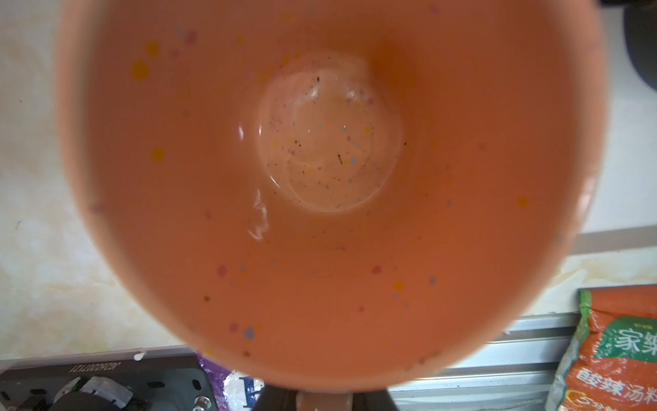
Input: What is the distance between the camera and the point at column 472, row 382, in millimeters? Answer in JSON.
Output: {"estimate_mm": 178}
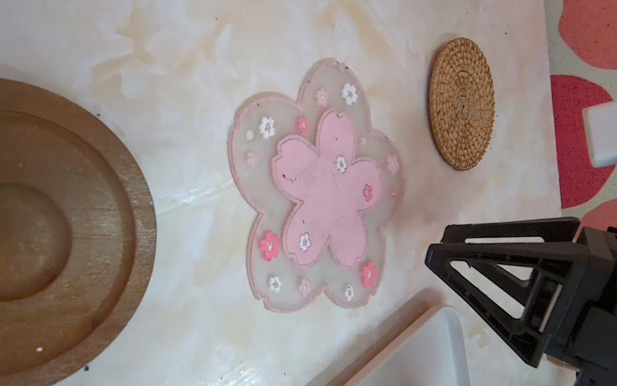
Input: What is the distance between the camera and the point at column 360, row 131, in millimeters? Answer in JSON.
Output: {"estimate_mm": 259}
